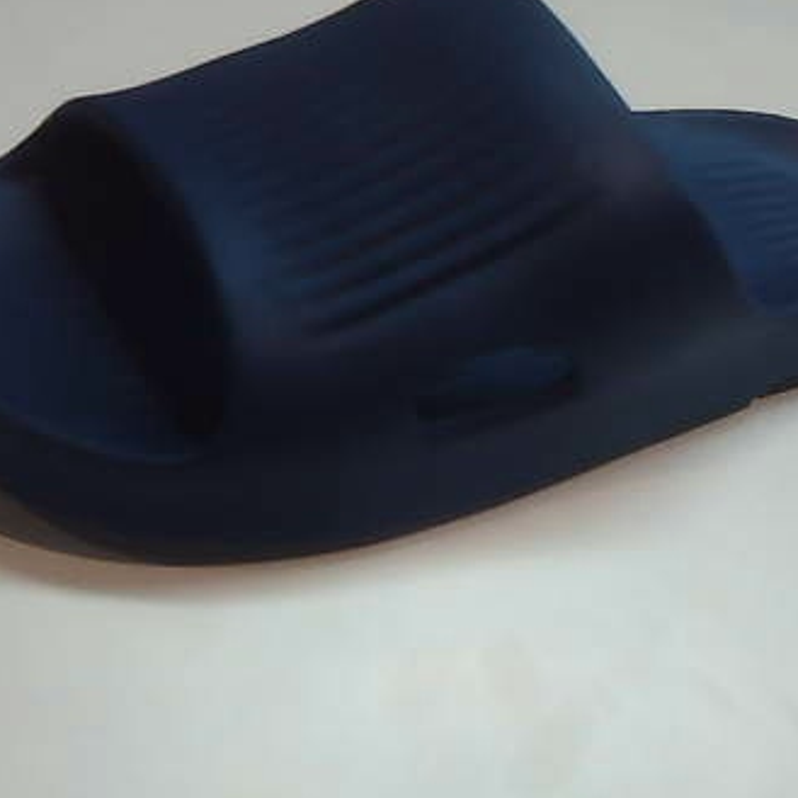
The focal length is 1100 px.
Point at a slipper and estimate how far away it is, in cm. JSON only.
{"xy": [345, 282], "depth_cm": 20.1}
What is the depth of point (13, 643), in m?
0.196
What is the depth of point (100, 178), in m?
0.224
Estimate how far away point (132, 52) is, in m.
0.331
